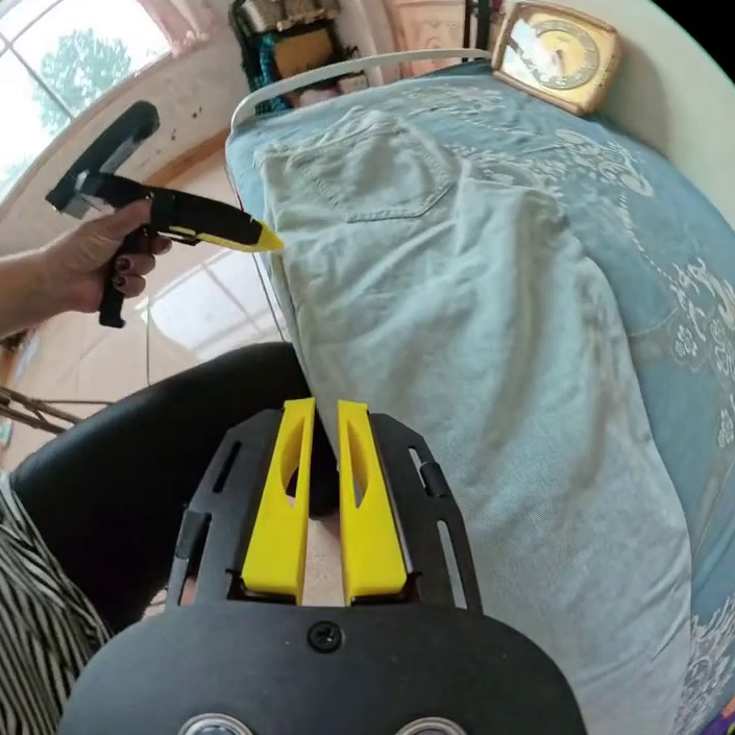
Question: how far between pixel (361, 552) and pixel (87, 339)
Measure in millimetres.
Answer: About 2155 millimetres.

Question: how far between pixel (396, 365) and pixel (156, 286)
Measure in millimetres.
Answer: About 1682 millimetres.

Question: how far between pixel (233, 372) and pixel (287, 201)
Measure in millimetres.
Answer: About 272 millimetres.

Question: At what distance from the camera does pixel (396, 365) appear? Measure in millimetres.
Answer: About 249 millimetres.

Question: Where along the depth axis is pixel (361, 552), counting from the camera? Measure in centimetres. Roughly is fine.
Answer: About 6 centimetres.

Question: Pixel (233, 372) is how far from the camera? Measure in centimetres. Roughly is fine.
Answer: About 25 centimetres.

